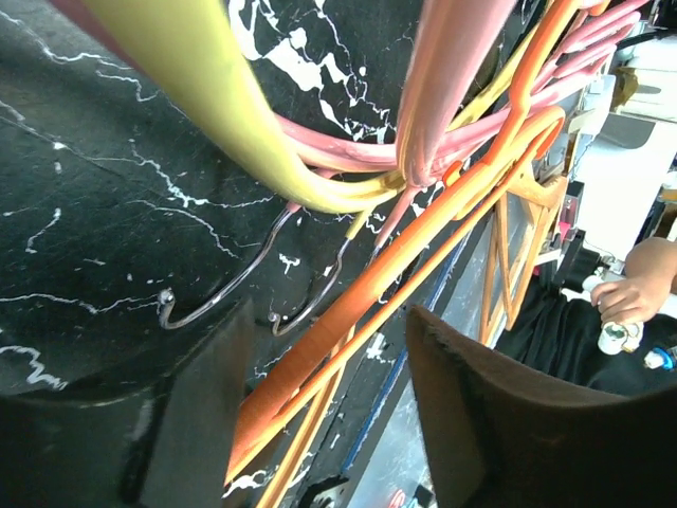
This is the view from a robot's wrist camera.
Operator: Say whether pixel (x=271, y=445) is located less than 59 cm from the camera that shot this.
Robot: Yep.
Operator: Give me the range from the camera to pixel (x=559, y=196).
Robot: It's 53.1 cm away.
Operator: need distance pixel (x=271, y=445) to pixel (x=333, y=59)
Robot: Roughly 20.8 cm.
Operator: Give me the depth of pixel (x=132, y=398).
Robot: Approximately 6.7 cm.
Operator: depth from camera for pixel (x=90, y=267)
Robot: 12.0 cm.
